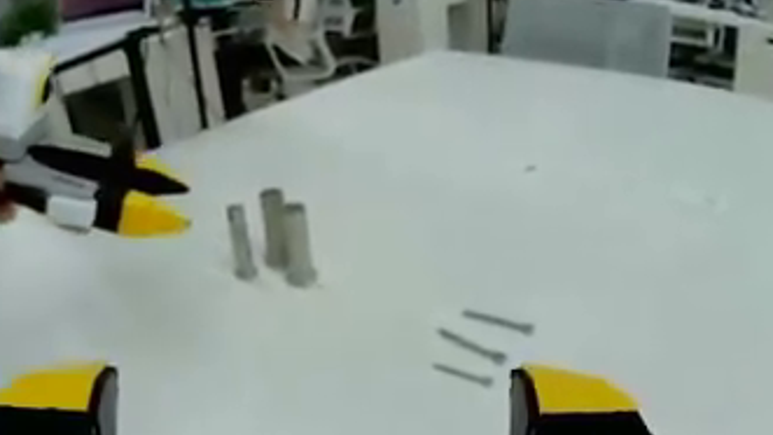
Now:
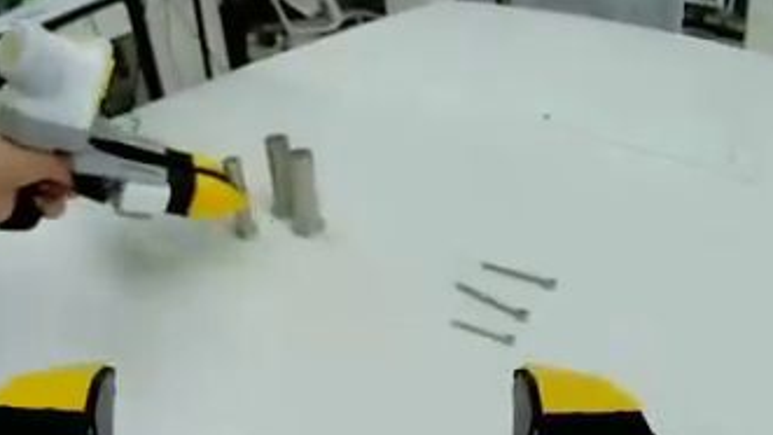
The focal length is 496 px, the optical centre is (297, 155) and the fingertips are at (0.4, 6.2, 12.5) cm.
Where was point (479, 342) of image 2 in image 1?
[460, 384]
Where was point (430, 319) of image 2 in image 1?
[414, 364]
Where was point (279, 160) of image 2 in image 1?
[273, 213]
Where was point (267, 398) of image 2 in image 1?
[261, 432]
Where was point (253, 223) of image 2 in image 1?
[248, 270]
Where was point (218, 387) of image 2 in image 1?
[215, 418]
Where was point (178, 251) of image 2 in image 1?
[176, 292]
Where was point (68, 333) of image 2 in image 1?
[72, 351]
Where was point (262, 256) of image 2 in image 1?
[257, 301]
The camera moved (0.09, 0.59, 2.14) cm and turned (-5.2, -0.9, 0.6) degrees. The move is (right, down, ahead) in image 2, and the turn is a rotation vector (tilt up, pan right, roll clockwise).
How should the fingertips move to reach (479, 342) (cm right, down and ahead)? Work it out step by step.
Match in image 1: (460, 384)
Lens distortion: too large to triangulate
Depth by eye ≈ 25.2 cm
Right of the camera ≈ 10.2 cm
Down from the camera ≈ 10.5 cm
From the fingertips = (right, down, depth) - fingertips = (10.2, 10.5, 25.2) - (0.4, 6.2, 12.5) = (9.8, 4.3, 12.7) cm
Between the fingers? no
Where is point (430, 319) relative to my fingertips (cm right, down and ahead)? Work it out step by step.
Match in image 1: (414, 364)
Lens distortion: too large to triangulate
Depth by eye ≈ 27.6 cm
Right of the camera ≈ 7.9 cm
Down from the camera ≈ 9.7 cm
From the fingertips = (right, down, depth) - fingertips = (7.9, 9.7, 27.6) - (0.4, 6.2, 12.5) = (7.5, 3.5, 15.1) cm
Between the fingers? no
